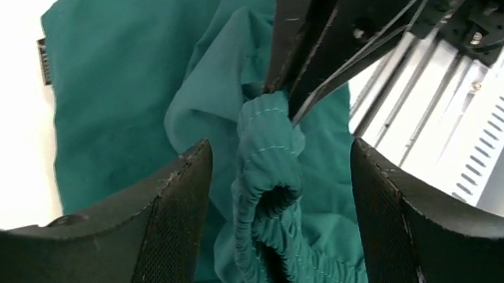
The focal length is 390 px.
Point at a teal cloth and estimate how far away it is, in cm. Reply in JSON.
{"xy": [158, 35], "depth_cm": 34.2}
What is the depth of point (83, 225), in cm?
7.0
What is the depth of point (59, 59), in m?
0.329
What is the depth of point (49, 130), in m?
0.334
